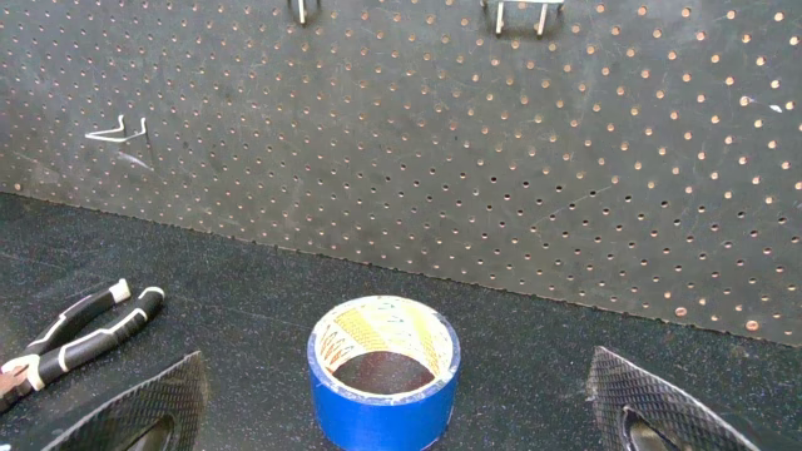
| jaw tip to the tape roll seen at x=369, y=420 distance | 14.5 cm |
| jaw tip to the pliers seen at x=52, y=356 distance | 30.5 cm |
